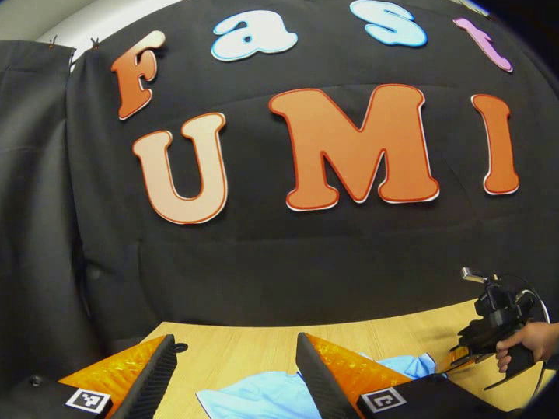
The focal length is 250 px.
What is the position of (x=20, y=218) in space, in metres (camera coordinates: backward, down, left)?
(-0.480, 0.002, 0.839)

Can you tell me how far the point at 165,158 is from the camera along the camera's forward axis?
64.8cm

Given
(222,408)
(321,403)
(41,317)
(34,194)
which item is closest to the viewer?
(321,403)

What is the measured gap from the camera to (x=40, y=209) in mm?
559

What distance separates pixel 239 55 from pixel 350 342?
94.5 cm

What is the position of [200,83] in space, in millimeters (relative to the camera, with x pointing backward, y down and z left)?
(-605, -418, 203)

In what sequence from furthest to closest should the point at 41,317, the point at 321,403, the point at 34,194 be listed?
1. the point at 34,194
2. the point at 41,317
3. the point at 321,403

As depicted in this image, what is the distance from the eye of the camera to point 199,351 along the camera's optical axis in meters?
0.578

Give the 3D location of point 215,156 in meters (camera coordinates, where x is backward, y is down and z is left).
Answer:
(-0.611, -0.157, 0.159)

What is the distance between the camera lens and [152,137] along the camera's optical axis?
25.62 inches

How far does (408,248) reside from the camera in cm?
56.8

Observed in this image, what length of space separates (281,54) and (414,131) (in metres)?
0.402

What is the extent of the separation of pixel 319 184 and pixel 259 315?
46.7 cm

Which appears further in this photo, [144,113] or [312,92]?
[144,113]

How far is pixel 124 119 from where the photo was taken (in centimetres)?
69.7

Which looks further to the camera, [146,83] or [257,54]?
[146,83]

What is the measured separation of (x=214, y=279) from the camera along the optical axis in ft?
2.230

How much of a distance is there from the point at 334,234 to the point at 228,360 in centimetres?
47.0

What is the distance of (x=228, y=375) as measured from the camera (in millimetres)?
474

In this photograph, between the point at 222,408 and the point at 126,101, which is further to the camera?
the point at 126,101

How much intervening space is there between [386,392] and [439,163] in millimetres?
606

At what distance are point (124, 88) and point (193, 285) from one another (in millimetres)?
844

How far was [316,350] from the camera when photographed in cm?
12.3
